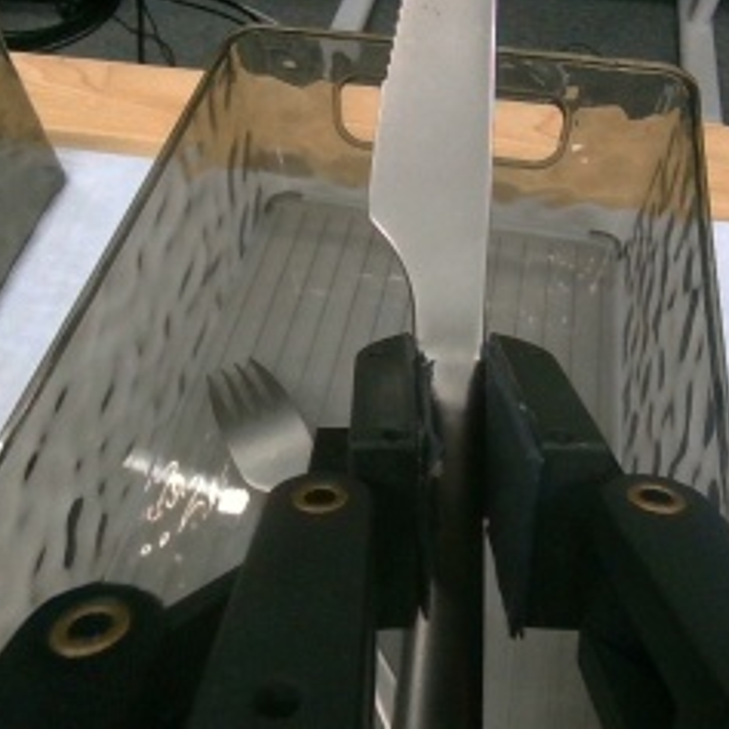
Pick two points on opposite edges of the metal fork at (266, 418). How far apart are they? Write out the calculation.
Real size ~ 2.5 cm
Opposite edges: (226, 438), (295, 404)
Apparent size = sqrt((295 - 226)**2 + (438 - 404)**2) = 77 px
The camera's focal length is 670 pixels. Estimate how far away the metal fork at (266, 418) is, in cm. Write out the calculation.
Depth = focal length * real size / apparent size = 670 * 2.5 / 77 = 21.8 cm
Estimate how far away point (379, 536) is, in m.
0.077
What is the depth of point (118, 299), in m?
0.177
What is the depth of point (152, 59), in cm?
142.1
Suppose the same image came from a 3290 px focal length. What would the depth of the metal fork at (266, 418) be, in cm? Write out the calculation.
Depth = focal length * real size / apparent size = 3290 * 2.5 / 77 = 106.8 cm
